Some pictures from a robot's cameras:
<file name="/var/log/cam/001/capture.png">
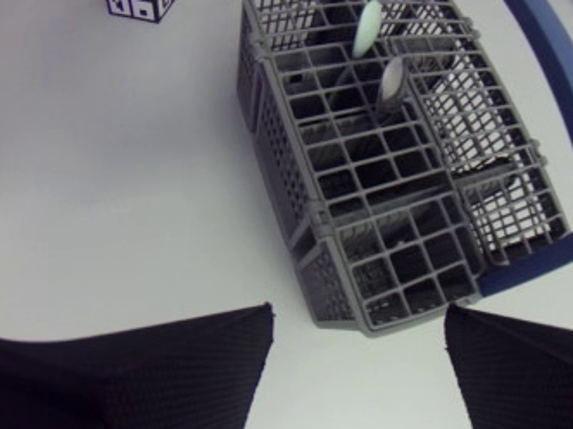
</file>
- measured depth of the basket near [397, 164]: 19.5 centimetres.
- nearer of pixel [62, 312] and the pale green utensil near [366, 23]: The pale green utensil near [366, 23].
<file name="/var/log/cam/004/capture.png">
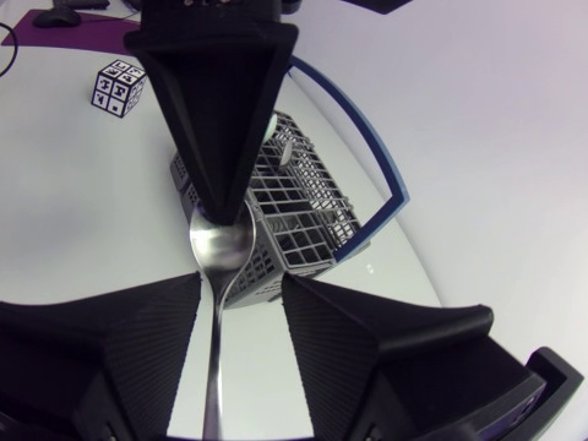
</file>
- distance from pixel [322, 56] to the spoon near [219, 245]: 89.8 centimetres.
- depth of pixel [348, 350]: 6.6 centimetres.
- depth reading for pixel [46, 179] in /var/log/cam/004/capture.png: 21.8 centimetres.
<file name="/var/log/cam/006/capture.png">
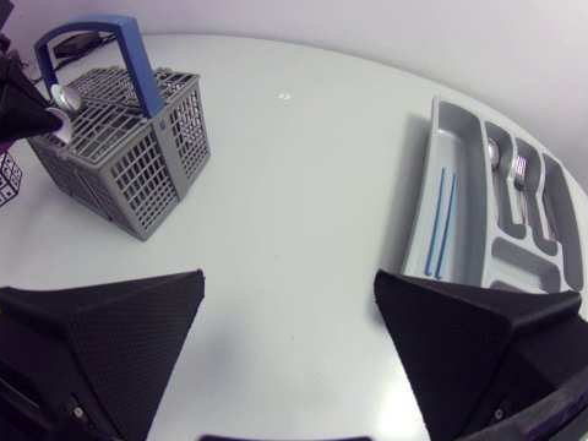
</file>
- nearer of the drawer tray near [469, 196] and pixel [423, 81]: The drawer tray near [469, 196].
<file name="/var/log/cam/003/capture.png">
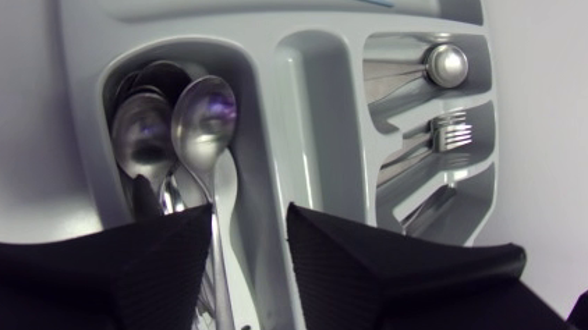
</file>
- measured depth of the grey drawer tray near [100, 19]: 8.1 centimetres.
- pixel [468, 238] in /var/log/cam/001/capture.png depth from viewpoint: 18.1 centimetres.
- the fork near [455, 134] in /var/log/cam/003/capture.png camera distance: 30.1 centimetres.
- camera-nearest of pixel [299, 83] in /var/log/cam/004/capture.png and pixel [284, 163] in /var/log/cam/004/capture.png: Pixel [284, 163] in /var/log/cam/004/capture.png.
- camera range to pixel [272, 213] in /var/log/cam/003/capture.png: 13.4 centimetres.
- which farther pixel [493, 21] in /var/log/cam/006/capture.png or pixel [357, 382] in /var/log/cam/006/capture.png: Pixel [493, 21] in /var/log/cam/006/capture.png.
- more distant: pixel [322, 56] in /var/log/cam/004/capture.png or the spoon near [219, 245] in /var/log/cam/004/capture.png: Pixel [322, 56] in /var/log/cam/004/capture.png.
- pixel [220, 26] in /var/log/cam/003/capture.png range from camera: 10.3 centimetres.
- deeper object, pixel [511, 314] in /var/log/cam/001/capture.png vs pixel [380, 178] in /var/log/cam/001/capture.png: Pixel [511, 314] in /var/log/cam/001/capture.png.
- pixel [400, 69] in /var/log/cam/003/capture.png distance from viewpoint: 24.2 centimetres.
